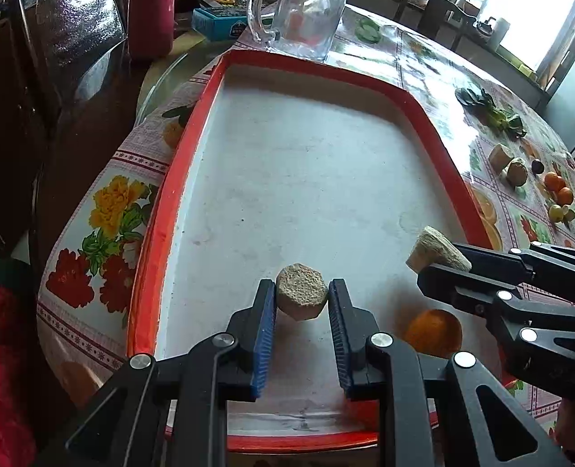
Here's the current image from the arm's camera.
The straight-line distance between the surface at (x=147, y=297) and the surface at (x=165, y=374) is 0.04 m.
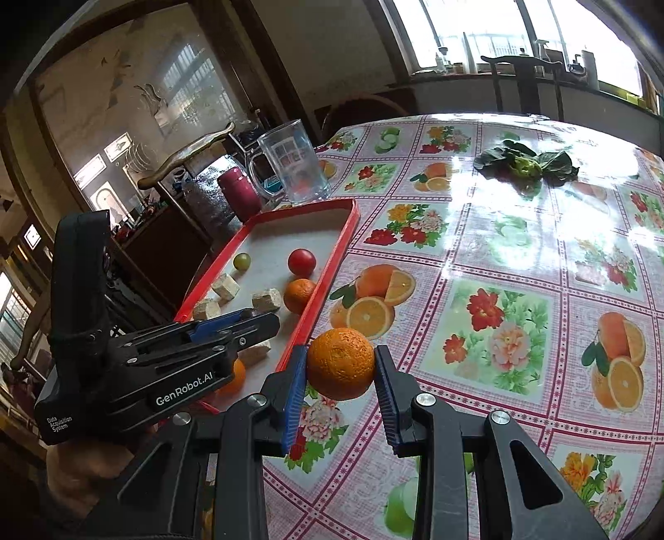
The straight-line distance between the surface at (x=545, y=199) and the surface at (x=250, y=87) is 1.76 m.
